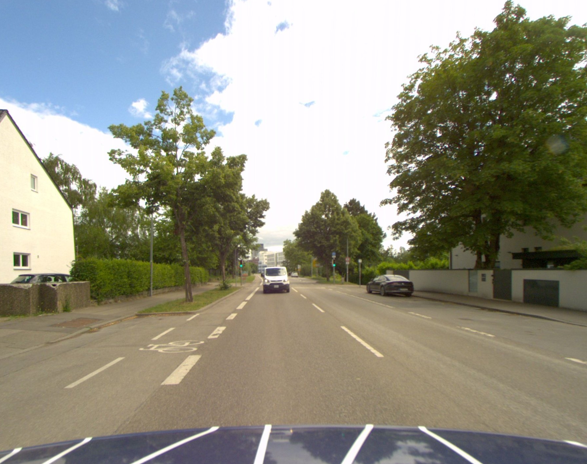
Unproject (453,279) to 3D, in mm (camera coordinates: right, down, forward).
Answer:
(10136, 3132, 19933)

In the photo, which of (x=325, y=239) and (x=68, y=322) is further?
(x=325, y=239)

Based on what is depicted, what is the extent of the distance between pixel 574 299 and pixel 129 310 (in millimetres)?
18047

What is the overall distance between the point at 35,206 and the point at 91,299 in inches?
512

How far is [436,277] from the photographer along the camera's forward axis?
22011 mm

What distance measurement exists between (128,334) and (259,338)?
3.96m

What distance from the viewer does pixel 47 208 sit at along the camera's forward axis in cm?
2130

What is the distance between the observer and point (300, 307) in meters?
13.5

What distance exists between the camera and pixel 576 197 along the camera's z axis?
14718 millimetres

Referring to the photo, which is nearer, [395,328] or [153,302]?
[395,328]

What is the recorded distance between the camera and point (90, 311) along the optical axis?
11256 millimetres

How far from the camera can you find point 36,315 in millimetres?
9457

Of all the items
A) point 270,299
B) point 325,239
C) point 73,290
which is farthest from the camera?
point 325,239

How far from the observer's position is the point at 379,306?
14.4 meters

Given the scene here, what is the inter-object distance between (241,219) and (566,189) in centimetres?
2008

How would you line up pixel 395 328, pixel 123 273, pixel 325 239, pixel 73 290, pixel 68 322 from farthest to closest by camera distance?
pixel 325 239 → pixel 123 273 → pixel 73 290 → pixel 68 322 → pixel 395 328

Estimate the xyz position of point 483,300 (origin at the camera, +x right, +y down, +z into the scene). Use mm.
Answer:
(10344, 3834, 17089)

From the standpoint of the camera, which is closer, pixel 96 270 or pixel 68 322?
pixel 68 322

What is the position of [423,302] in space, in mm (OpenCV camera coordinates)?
(7157, 4005, 17006)

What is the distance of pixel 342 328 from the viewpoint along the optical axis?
8558mm

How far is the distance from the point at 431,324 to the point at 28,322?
1290cm

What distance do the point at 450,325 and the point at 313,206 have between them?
35.7 m

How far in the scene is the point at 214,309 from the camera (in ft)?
43.3
